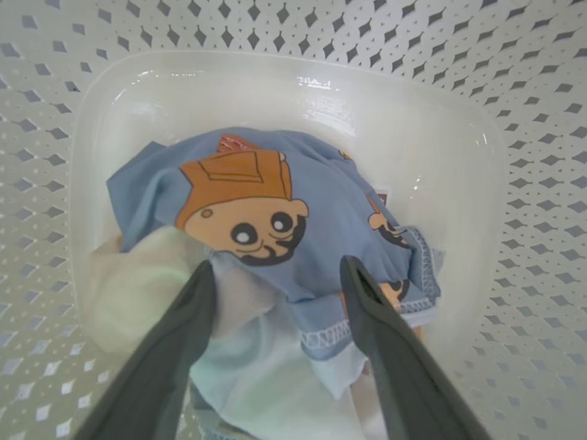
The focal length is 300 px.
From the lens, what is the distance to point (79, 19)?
0.101 metres

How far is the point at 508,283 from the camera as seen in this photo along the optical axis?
16.6 cm

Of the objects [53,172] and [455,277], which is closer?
[53,172]

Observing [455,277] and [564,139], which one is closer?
[564,139]

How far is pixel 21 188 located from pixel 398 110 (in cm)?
18.4

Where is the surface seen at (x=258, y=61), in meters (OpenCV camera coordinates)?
(-0.017, -0.078, 0.145)

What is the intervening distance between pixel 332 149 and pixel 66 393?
0.175 meters

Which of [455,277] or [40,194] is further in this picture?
[455,277]

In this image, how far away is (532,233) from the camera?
0.154 meters

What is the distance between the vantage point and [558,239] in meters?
0.143

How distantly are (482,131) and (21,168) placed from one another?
22.4 cm

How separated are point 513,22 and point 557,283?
12.0 cm

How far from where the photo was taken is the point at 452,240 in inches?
7.22

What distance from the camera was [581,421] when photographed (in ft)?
0.416

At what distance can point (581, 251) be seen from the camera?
0.134 m

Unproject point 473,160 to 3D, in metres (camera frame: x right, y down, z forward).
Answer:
(0.103, -0.034, 0.173)

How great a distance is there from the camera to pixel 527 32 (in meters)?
0.108

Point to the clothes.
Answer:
(321, 202)
